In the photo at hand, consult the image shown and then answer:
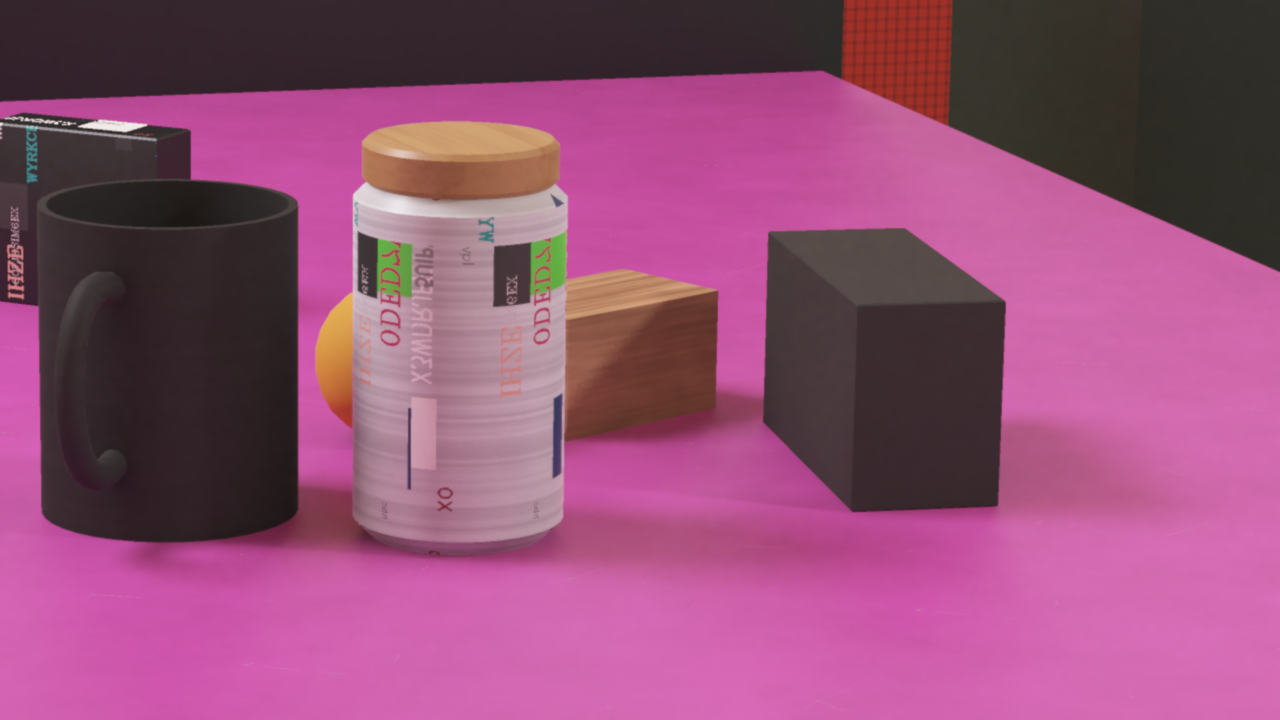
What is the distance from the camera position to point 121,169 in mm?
1724

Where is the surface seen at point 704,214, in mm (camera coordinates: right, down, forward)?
(30, -68, 1973)

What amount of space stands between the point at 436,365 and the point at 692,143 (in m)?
0.790

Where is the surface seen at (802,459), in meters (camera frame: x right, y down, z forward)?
(0.059, 0.036, 1.524)

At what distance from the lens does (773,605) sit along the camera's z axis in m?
1.348

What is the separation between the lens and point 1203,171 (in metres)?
3.762

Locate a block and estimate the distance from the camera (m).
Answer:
[884,368], 1.450 m

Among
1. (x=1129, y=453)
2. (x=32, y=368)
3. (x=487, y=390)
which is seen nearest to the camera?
(x=487, y=390)

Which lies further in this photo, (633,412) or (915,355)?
(633,412)

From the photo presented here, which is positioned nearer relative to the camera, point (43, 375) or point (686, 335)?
point (43, 375)

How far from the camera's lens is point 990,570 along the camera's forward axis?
139.2 centimetres

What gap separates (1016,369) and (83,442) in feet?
1.485

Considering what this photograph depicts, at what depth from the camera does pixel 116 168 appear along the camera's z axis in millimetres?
1725

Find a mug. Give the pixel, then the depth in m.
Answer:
[168,359], 1.392 m

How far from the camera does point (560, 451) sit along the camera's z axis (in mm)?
1412

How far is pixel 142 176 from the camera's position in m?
1.720

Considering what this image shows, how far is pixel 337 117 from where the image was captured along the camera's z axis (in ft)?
7.249

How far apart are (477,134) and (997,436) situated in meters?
0.215

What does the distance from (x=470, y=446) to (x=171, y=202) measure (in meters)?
0.159
